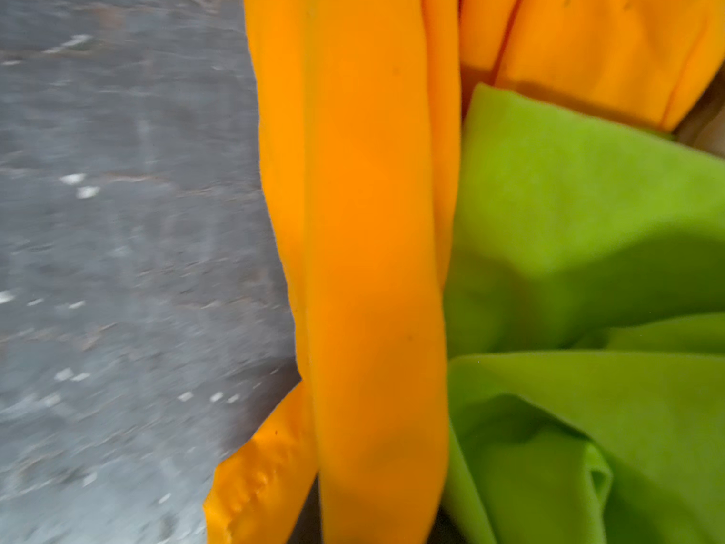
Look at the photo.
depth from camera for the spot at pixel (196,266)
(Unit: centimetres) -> 16
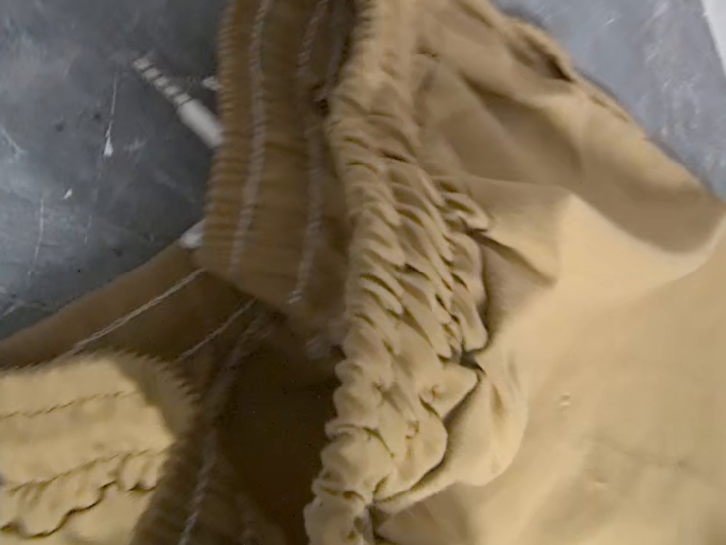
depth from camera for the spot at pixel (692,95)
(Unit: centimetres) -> 42
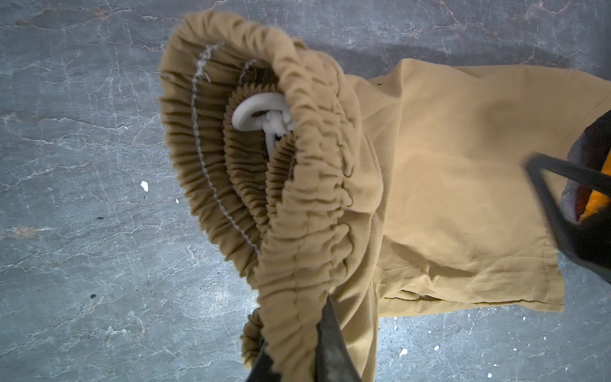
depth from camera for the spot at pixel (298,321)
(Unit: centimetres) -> 6
